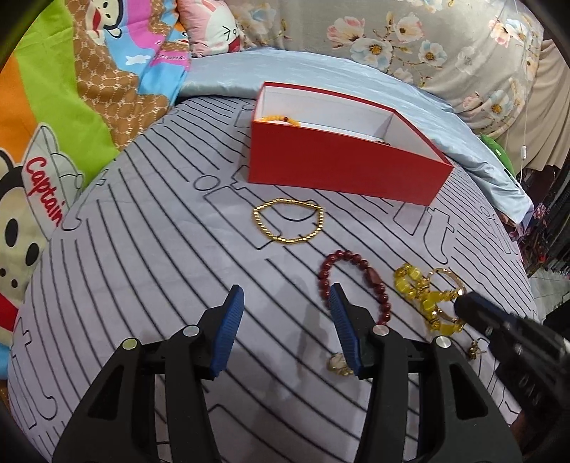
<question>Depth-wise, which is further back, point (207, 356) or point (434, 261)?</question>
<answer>point (434, 261)</answer>
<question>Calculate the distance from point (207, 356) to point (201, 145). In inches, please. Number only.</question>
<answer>9.8</answer>
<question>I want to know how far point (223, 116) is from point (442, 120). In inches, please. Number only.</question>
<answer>31.0</answer>
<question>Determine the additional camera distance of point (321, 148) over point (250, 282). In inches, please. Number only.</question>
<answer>1.3</answer>
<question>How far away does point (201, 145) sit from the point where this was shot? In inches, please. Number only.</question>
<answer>9.6</answer>
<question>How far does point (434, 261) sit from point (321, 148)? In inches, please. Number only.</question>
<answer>6.2</answer>
